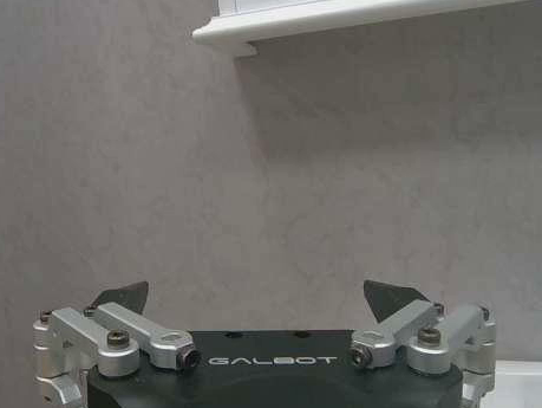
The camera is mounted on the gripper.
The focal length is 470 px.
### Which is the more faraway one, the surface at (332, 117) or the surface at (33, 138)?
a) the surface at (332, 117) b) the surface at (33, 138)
b

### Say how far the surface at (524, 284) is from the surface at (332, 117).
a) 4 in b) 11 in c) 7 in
b

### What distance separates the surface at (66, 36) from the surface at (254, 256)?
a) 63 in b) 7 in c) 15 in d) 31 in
c

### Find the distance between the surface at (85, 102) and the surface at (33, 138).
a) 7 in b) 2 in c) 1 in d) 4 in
d

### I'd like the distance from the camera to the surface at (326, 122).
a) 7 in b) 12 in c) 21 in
c

